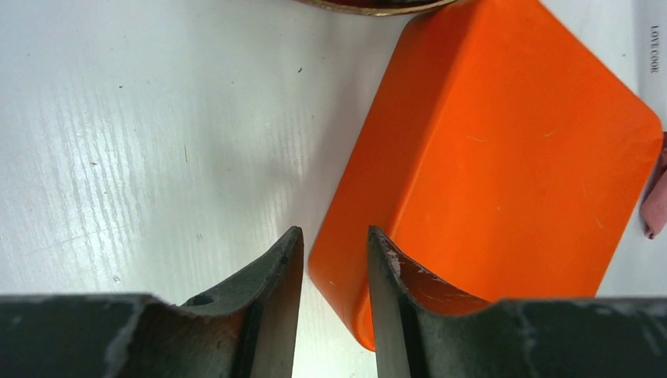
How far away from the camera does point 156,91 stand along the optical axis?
15.6 centimetres

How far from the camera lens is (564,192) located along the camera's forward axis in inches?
7.88

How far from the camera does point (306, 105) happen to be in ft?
0.610

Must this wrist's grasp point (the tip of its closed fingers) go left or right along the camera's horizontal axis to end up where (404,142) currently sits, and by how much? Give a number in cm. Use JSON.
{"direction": "right", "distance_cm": 3.3}

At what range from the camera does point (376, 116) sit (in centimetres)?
19.1

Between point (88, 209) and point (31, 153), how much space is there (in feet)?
0.101

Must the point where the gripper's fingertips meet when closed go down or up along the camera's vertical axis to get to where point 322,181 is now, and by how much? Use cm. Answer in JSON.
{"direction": "up", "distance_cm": 2.4}

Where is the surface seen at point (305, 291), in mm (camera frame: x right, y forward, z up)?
(-21, 214, -64)

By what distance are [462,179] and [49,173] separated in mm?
187

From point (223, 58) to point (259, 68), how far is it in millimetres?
18

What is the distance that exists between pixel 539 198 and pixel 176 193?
197 millimetres

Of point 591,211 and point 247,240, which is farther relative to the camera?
point 591,211

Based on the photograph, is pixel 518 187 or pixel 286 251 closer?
pixel 286 251

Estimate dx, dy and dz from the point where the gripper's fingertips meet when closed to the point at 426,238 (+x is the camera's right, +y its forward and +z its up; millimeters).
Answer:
(44, 13, -4)

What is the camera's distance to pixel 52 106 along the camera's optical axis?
14.2 centimetres

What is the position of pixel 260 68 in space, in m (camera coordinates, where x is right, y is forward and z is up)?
(-0.040, 0.172, 0.061)

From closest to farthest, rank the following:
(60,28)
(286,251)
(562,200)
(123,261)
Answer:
(286,251)
(60,28)
(123,261)
(562,200)

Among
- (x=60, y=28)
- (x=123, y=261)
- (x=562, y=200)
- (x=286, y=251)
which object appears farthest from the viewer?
(x=562, y=200)

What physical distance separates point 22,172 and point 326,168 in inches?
5.47

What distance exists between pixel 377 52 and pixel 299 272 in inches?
5.28

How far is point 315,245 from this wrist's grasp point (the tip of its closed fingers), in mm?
58

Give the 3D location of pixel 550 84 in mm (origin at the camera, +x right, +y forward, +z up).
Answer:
(109, 174, 54)

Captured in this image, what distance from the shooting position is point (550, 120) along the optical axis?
181mm

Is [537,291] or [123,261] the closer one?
[123,261]

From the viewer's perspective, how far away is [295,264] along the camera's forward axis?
0.372 feet

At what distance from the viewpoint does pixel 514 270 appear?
196 mm

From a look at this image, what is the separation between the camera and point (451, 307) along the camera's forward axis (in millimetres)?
65
